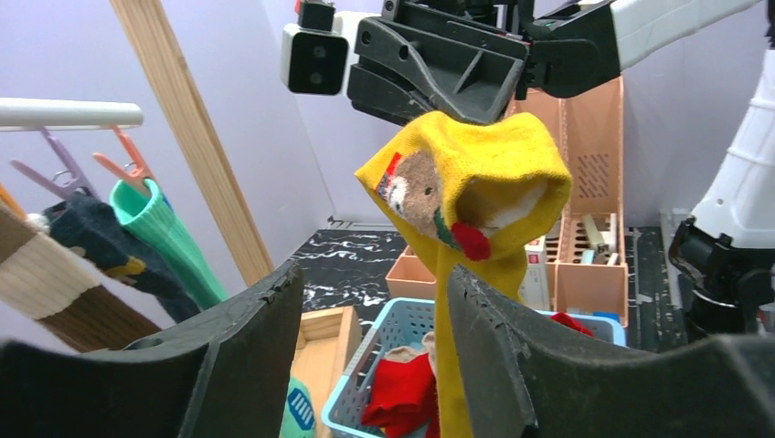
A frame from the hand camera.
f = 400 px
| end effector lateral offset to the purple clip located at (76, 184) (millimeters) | 217 to the left |
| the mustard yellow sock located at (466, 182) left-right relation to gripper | right |
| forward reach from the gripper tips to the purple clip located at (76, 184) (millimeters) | 119 |
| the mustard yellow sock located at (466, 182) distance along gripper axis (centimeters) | 1.0 |
